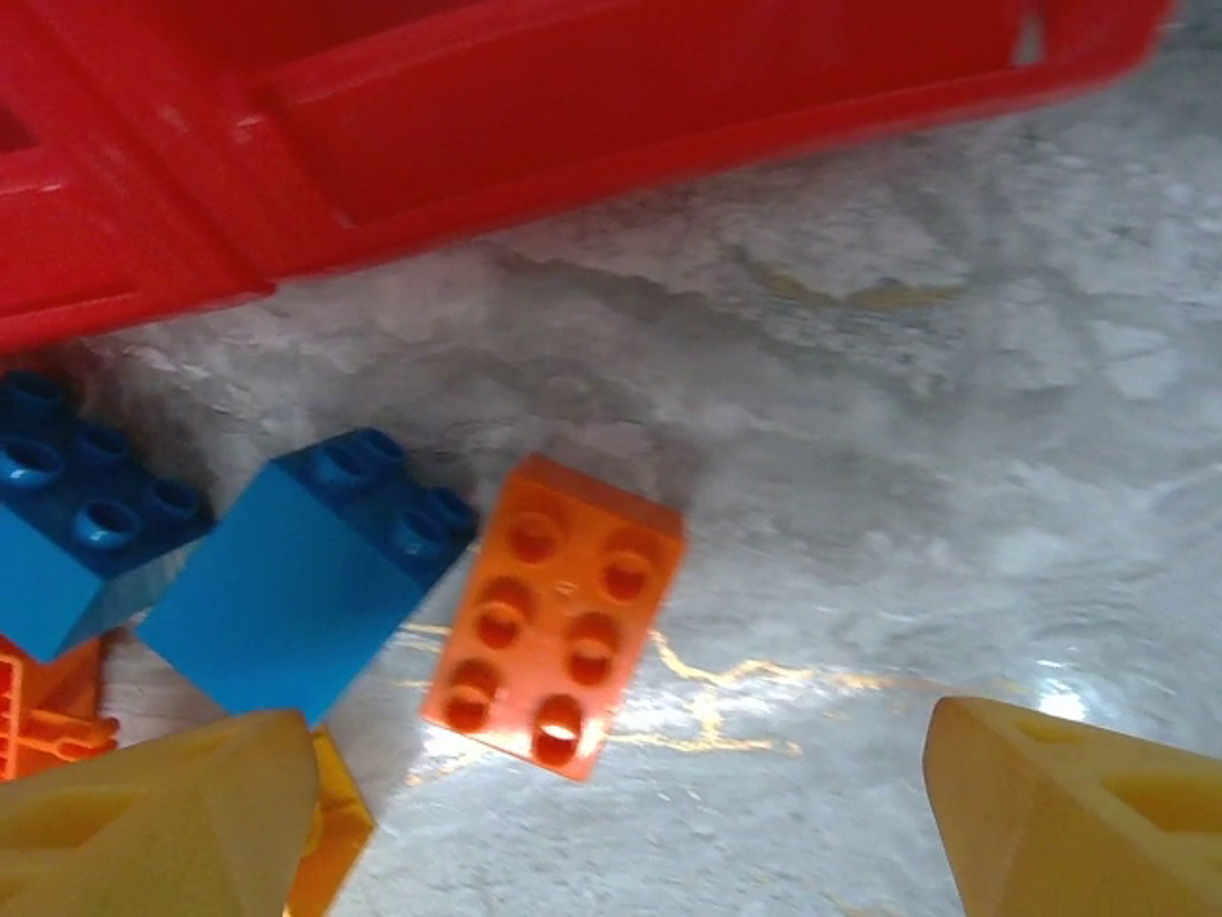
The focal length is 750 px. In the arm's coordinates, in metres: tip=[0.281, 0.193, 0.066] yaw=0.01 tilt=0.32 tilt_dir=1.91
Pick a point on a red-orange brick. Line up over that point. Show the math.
Red-orange brick: pixel (552, 621)
Going straight down, the gripper lands at: (640, 646)
Gap right in the picture ≈ -0.015 m
Gap up in the picture ≈ 0.004 m
Picture right, in the arm's axes = (cos(yaw), sin(yaw)) = (cos(0.01), sin(0.01)) = (1.000, 0.010)
Picture up, in the arm's axes = (-sin(yaw), cos(yaw)) = (-0.010, 1.000)
Move = gap right · picture right + gap up · picture up = -0.015 · (1.000, 0.010) + 0.004 · (-0.010, 1.000) = (-0.015, 0.004) m
Goal = tip + move = (0.281, 0.193) + (-0.015, 0.004) = (0.266, 0.197) m
Distance to move = √((-0.015)² + 0.004²) = 0.016 m
Lined up to begin with (within 0.02 m)? 0.016 < 0.02, so yes
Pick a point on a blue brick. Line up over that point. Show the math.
Blue brick: pixel (306, 583)
Going straight down, the gripper lands at: (640, 646)
Gap right in the picture ≈ -0.050 m
Gap up in the picture ≈ 0.013 m
Picture right, in the arm's axes = (cos(yaw), sin(yaw)) = (cos(0.01), sin(0.01)) = (1.000, 0.010)
Picture up, in the arm's axes = (-sin(yaw), cos(yaw)) = (-0.010, 1.000)
Move = gap right · picture right + gap up · picture up = -0.050 · (1.000, 0.010) + 0.013 · (-0.010, 1.000) = (-0.050, 0.012) m
Goal = tip + move = (0.281, 0.193) + (-0.050, 0.012) = (0.231, 0.205) m
Distance to move = √((-0.050)² + 0.012²) = 0.051 m
Lined up to begin with (within 0.02 m)? 0.051 ≥ 0.02, so no
